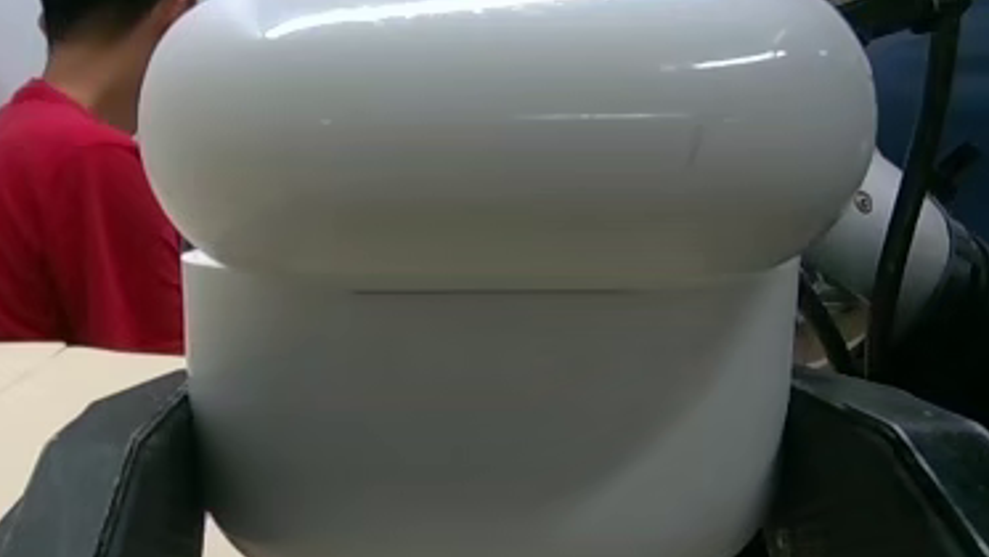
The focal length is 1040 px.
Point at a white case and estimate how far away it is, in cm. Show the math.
Location: (497, 399)
Opposite edges: (187, 296), (797, 283)
Size in pixels = sqrt((797 - 187)**2 + (296 - 283)**2) = 610 px
Physical size ~ 5.0 cm
Depth = focal length * physical size / size in pixels = 1040 * 5.0 / 610 = 8.5 cm
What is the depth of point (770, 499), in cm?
8.9
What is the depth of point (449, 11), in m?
0.07
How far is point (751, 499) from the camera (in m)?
0.09
